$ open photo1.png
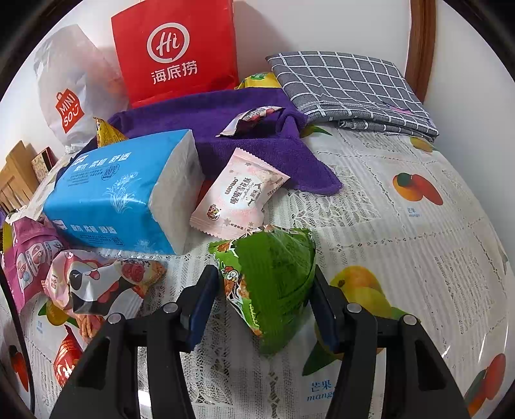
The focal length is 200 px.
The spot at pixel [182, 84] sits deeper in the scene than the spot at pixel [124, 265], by 7.3 inches.
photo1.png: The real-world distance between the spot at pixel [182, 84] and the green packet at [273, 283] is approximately 14.9 inches.
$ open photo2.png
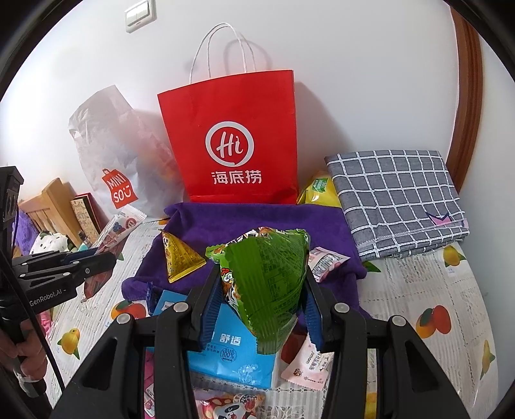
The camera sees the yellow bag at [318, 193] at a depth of 14.5 inches.
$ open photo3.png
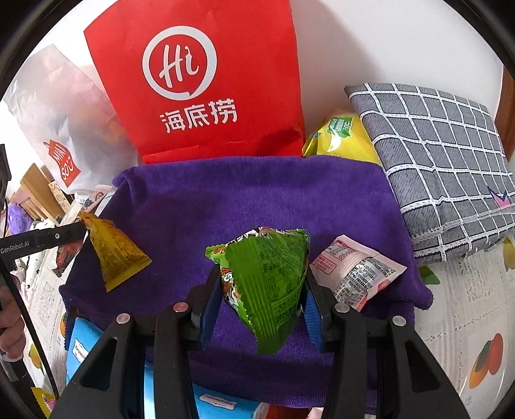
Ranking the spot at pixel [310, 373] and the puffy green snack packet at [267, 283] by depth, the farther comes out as the spot at pixel [310, 373].
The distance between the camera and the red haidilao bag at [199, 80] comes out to 5.9 inches.
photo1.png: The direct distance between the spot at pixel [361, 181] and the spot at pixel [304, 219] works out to 3.3 inches.
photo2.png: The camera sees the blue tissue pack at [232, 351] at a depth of 6.4 inches.
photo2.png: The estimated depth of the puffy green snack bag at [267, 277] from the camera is 3.2 inches.
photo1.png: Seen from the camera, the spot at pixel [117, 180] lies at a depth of 4.0 inches.
